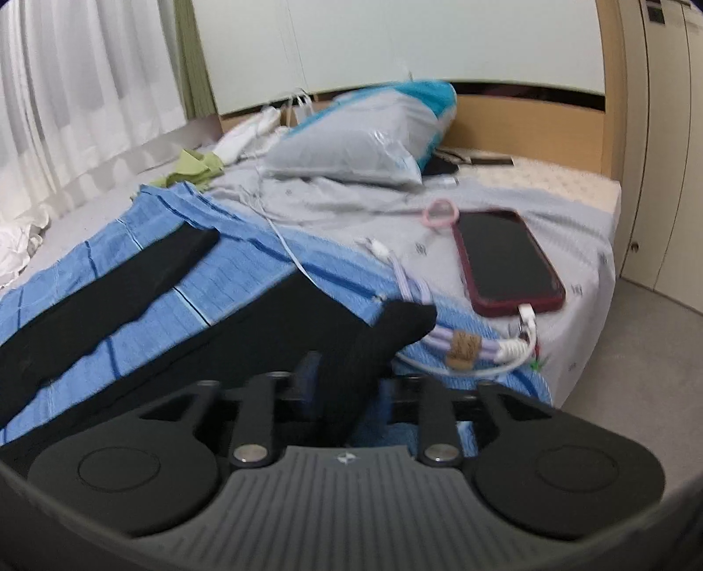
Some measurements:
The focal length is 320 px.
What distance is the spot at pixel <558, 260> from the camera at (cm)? 25 centimetres
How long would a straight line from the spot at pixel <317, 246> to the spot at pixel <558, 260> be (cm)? 23 centimetres
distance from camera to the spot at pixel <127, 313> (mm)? 315 millimetres
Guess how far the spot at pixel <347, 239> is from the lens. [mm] 332 millimetres
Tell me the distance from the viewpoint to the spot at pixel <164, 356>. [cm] 24 centimetres
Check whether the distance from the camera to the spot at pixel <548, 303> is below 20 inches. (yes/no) Yes
